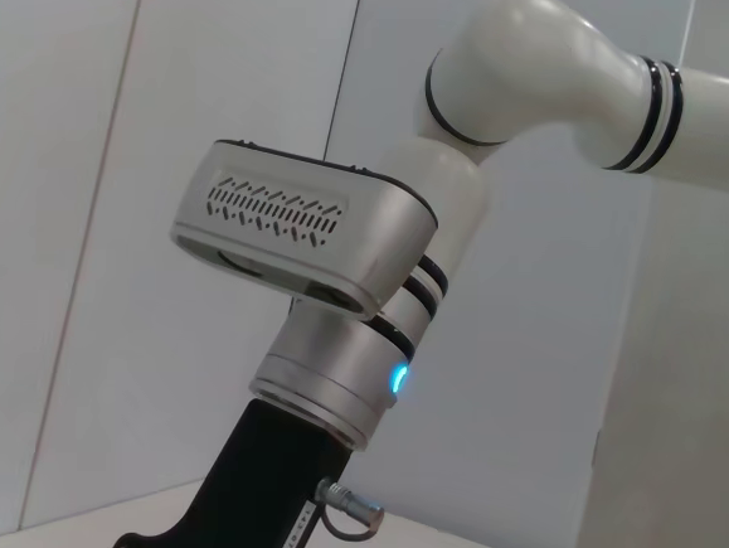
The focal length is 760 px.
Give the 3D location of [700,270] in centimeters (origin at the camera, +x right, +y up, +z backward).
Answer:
(64.6, 0.7, -150.4)

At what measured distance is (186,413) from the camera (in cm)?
79.2

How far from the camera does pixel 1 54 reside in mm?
484

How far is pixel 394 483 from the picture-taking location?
917mm

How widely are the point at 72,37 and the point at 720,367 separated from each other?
1.347m

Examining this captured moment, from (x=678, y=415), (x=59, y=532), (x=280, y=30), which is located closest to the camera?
(x=59, y=532)

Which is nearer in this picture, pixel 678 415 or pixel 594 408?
pixel 594 408

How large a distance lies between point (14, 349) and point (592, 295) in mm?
596

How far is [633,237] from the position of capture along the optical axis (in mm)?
854

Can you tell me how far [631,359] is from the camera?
1.518 meters

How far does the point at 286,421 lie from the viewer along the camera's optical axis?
333 mm

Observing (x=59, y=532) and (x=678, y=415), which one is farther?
(x=678, y=415)

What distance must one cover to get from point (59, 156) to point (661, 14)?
64.1 centimetres

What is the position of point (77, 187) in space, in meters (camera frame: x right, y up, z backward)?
(-0.214, 0.065, -0.572)

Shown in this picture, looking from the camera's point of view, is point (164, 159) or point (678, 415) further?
point (678, 415)

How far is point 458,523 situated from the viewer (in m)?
0.894

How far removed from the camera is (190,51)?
2.164 feet

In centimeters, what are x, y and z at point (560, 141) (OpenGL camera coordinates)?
(22.0, 14.9, -87.1)

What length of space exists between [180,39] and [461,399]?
505 mm

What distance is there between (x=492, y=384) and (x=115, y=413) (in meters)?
0.425

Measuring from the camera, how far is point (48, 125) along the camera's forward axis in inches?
20.94

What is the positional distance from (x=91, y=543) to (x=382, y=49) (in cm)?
62.5

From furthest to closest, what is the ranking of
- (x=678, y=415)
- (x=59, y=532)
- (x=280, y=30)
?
1. (x=678, y=415)
2. (x=280, y=30)
3. (x=59, y=532)
